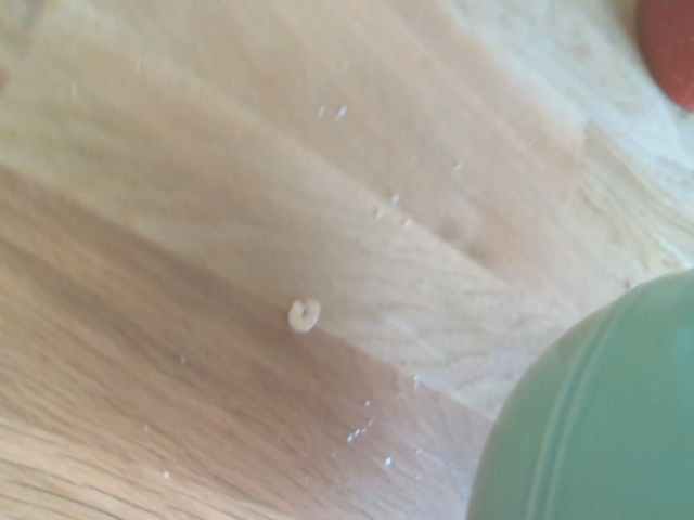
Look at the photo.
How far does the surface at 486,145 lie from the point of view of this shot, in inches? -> 10.1 in or so.
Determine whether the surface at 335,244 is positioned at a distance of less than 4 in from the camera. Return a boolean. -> False
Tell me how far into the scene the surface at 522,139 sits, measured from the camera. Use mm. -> It's 271 mm away.
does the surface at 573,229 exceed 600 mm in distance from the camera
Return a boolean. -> False
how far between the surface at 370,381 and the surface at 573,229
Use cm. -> ~12.9 cm
